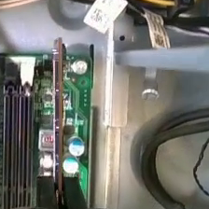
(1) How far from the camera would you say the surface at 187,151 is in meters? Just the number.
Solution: 0.235
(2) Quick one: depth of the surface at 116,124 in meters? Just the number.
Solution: 0.213
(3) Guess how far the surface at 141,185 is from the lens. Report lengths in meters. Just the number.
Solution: 0.233
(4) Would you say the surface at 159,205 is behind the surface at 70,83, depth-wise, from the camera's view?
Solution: yes
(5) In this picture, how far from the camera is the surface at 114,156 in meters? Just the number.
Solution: 0.226
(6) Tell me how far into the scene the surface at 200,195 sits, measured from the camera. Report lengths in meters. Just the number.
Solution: 0.239
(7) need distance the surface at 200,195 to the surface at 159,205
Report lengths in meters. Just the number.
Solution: 0.024
